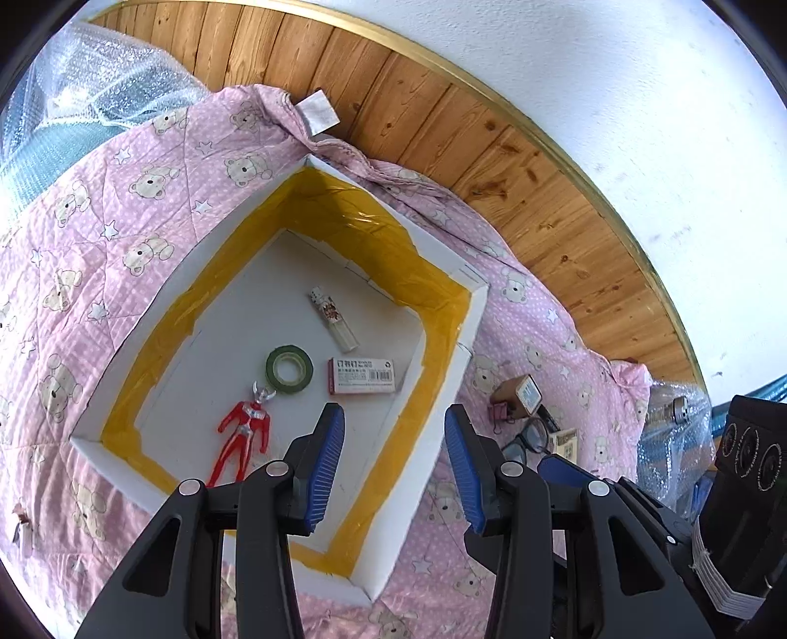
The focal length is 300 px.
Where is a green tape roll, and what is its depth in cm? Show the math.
Pixel: (285, 353)
Opposite edges: (265, 369), (313, 369)
Apparent span = 313 - 265 = 48 px
Actual span ≈ 4.7 cm
Distance = focal length * actual span / apparent span = 300 * 4.7 / 48 = 29.4 cm
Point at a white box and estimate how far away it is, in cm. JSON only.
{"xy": [263, 309], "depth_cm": 29.2}
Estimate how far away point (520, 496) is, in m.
0.065
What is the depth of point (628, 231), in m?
0.338
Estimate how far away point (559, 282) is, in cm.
47.5
